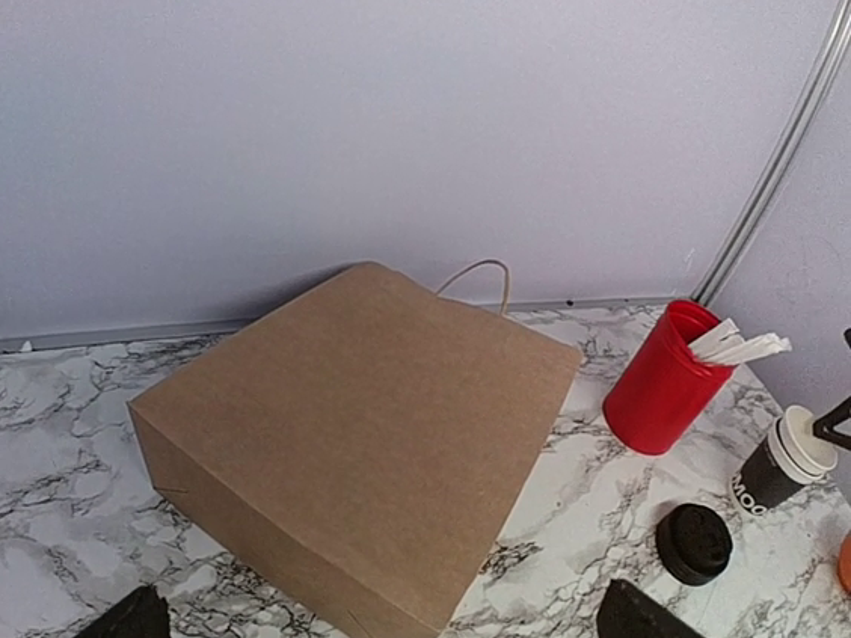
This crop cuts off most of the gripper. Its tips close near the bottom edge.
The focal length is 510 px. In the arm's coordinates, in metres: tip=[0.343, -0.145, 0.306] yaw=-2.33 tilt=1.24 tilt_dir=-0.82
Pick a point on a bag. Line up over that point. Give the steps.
Bag: at (355, 436)
Spot straight below the gripper: below the picture
Error right in the picture: about 0.015 m
Error up in the picture: about 0.186 m
Picture right, in the arm's axes = (cos(yaw), sin(yaw)) = (cos(-2.33), sin(-2.33)) = (-0.688, -0.725)
Picture up, in the arm's axes = (-sin(yaw), cos(yaw)) = (0.725, -0.688)
Move = error right * picture right + error up * picture up = 0.015 * (-0.688, -0.725) + 0.186 * (0.725, -0.688) = (0.125, -0.139) m
New position = tip + move = (0.343, -0.145) + (0.125, -0.139) = (0.468, -0.284) m
Length of the move = sqrt(0.125^2 + (-0.139)^2) = 0.187 m
Lined up before moving (within 0.02 m)? 0.187 >= 0.02, so no
